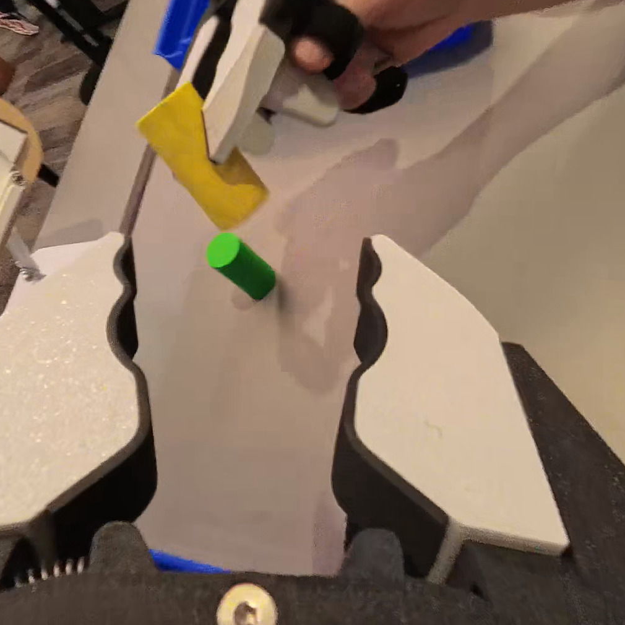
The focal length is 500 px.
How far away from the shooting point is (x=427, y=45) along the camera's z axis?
11.32 inches

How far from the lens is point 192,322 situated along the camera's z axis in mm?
443

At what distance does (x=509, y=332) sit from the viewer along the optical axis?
0.333 metres

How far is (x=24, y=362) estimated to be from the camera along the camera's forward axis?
0.261 feet

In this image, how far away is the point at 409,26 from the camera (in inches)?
10.76

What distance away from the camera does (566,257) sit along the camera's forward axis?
0.335 metres

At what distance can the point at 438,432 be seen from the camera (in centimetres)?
7.9

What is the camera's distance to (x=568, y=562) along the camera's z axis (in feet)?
0.217

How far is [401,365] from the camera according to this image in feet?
0.294
